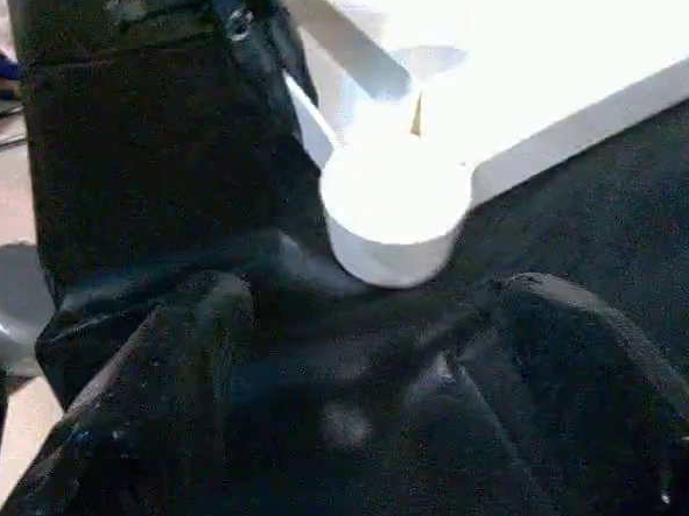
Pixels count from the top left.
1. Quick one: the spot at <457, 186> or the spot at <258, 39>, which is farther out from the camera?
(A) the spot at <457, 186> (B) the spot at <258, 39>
B
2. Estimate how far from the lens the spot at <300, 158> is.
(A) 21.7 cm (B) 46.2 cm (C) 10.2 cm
A
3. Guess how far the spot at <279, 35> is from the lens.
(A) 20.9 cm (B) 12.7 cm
A
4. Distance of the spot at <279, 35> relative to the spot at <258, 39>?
1.0 cm
